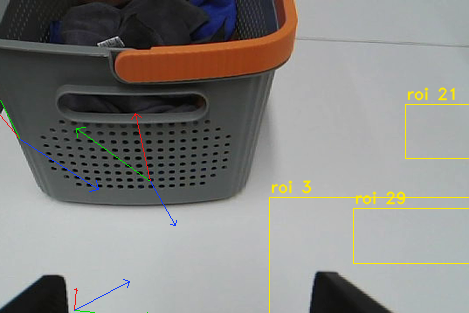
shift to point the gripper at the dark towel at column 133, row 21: Left by 5.6 centimeters, up by 7.8 centimeters.
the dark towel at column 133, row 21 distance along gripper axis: 43.0 centimeters.
